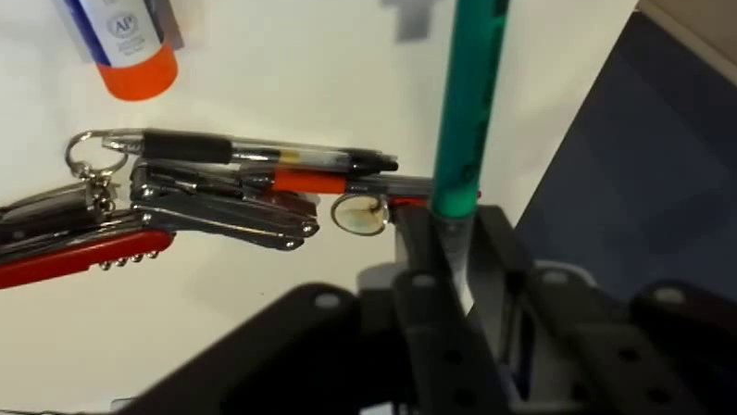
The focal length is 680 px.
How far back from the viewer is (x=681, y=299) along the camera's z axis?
0.122 m

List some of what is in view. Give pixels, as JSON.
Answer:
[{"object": "green pen", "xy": [482, 24]}]

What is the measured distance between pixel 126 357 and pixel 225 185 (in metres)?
0.179

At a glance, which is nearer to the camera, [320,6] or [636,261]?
[320,6]

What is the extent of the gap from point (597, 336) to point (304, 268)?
0.302m

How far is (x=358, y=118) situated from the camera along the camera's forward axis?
0.312 m

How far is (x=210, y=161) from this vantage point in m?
0.292

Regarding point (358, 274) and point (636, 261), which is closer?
point (358, 274)

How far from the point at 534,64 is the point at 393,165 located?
0.269 feet

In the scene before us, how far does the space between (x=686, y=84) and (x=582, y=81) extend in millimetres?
746

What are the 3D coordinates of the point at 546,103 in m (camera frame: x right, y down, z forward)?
(0.088, -0.052, 0.342)

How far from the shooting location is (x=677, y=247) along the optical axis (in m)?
0.901

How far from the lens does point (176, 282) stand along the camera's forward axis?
374mm

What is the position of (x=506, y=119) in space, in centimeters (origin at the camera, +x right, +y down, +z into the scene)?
(6.9, -4.4, 34.4)

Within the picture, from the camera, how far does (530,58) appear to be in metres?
0.314

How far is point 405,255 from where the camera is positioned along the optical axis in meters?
0.152

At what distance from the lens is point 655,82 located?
1046 millimetres

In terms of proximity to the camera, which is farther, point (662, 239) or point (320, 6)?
point (662, 239)
